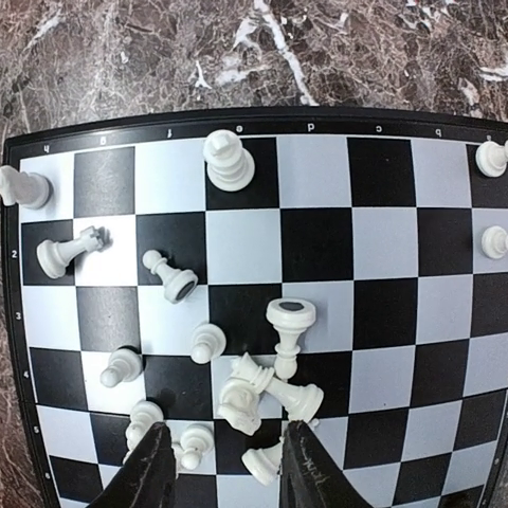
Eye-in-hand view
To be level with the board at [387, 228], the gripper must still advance 7.7 cm.
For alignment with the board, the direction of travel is right.
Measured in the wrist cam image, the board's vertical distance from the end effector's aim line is 3.4 cm up.
